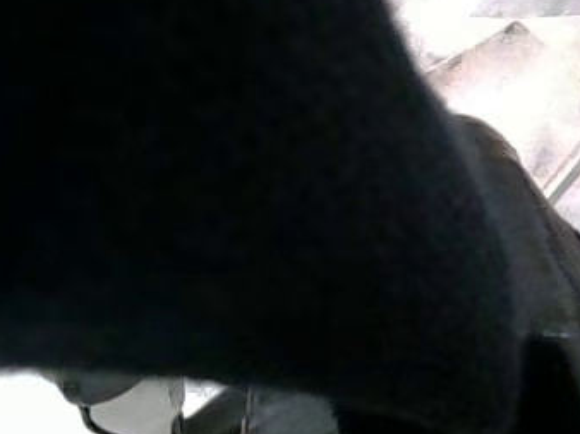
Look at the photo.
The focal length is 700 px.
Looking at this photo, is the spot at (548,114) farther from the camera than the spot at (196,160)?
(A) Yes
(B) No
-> A
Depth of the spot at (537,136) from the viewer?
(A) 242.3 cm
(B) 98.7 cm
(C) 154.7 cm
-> B
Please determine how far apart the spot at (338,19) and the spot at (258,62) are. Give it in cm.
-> 1.1 cm.
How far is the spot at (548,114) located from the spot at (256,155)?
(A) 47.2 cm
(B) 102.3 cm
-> B
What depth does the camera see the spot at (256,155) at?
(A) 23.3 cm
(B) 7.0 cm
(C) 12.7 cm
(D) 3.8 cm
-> B
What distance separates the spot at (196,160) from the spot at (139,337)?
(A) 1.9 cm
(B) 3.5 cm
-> A
